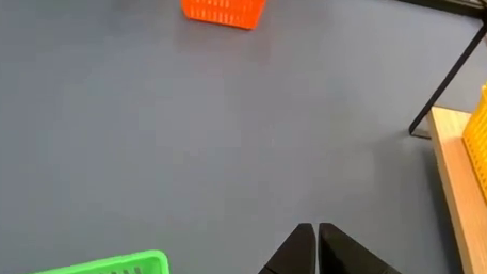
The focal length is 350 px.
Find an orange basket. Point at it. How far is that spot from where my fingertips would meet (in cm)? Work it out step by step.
Where the fingertips would meet: at (322, 244), depth ≈ 10.9 cm
Orange basket: at (233, 10), depth ≈ 42.3 cm
Forward = object depth − fingertip depth = 42.3 − 10.9 = 31.4 cm
Right of the fingertips ≈ -7.8 cm
Down from the fingertips ≈ -23.4 cm
Total distance = √(forward² + right² + down²) = √(31.4² + (-7.8)² + (-23.4)²) = 39.9 cm
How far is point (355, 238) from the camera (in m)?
0.32
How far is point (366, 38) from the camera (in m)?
0.50
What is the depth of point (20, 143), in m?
0.30
